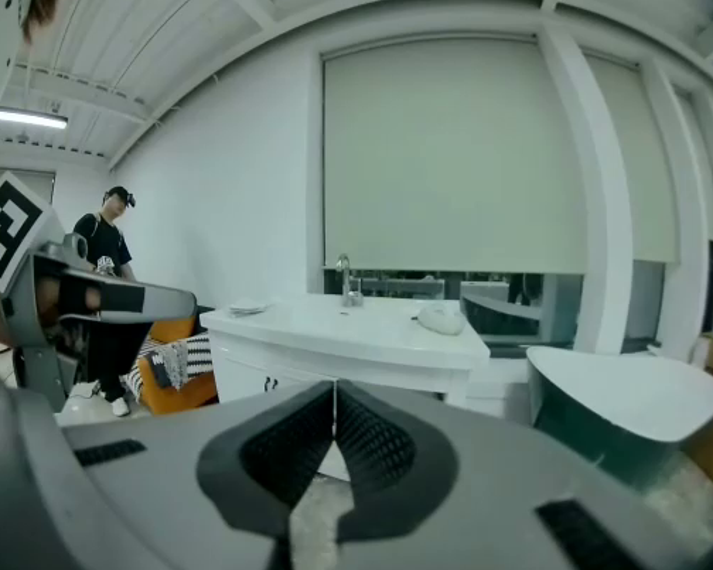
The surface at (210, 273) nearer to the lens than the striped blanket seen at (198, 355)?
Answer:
no
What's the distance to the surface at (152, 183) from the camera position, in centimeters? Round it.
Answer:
approx. 154 centimeters
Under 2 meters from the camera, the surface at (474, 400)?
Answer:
yes
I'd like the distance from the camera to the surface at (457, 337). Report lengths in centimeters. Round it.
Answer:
approx. 65 centimeters
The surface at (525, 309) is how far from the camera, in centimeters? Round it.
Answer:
approx. 150 centimeters
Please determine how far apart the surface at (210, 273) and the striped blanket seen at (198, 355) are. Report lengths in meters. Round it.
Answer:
approx. 0.65 meters
